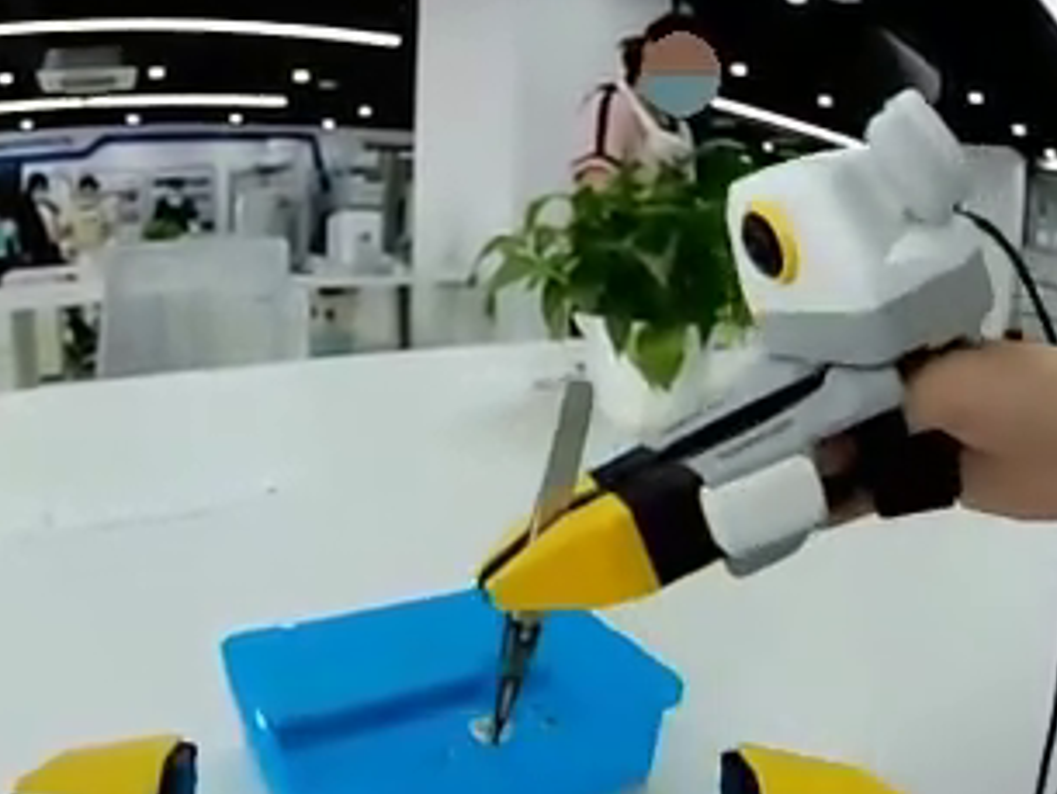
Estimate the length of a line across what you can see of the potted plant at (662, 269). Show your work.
Actual span ≈ 22.9 cm
Edges: (579, 191), (730, 334)
Span in pixels = √((730 - 579)² + (334 - 191)²) = 208 px
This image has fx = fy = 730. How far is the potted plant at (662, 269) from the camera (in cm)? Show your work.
Distance = focal length · actual span / span in pixels = 730 · 22.9 / 208 = 80.4 cm
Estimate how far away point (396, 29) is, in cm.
478.0
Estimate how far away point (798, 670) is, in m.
0.36
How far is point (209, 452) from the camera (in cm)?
73.5
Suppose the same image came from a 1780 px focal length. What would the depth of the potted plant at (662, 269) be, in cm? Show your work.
Distance = focal length · actual span / span in pixels = 1780 · 22.9 / 208 = 196.0 cm
